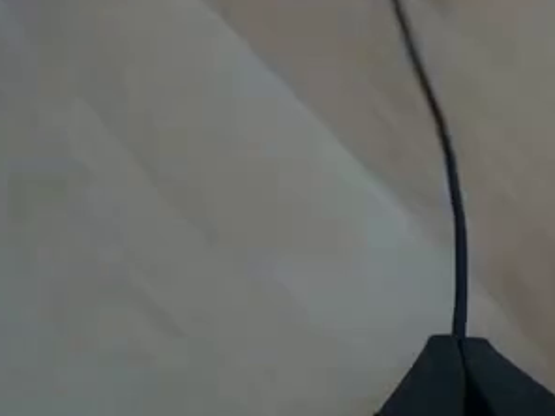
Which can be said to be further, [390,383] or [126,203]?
[126,203]

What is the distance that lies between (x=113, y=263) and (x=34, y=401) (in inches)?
1.55

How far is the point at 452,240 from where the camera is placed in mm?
143

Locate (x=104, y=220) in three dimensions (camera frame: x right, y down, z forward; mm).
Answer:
(-44, 4, 173)

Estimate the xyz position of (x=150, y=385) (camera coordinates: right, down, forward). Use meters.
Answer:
(-0.030, 0.044, 0.156)

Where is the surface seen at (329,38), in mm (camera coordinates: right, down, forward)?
(15, -45, 168)

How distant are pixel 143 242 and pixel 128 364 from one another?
3.1cm

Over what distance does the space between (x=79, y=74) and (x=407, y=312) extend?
11.5cm

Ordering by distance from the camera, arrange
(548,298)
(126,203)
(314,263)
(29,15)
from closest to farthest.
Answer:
(548,298) → (314,263) → (126,203) → (29,15)

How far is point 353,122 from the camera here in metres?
0.159

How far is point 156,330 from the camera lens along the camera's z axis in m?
0.160

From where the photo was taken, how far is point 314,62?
16.8 centimetres

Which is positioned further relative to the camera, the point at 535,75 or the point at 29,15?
the point at 29,15

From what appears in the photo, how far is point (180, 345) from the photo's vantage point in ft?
0.514

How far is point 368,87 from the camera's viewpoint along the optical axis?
0.161 m

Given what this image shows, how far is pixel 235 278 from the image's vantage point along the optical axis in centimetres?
15.7

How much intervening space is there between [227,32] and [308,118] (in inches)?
1.41

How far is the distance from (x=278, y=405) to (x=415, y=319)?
38 millimetres

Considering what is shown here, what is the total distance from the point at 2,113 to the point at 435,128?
0.122m

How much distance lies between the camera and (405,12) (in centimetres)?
16.3

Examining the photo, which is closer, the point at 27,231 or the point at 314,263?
the point at 314,263

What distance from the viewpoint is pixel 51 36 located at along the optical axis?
0.195 m

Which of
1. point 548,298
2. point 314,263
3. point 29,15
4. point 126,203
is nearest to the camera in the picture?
point 548,298
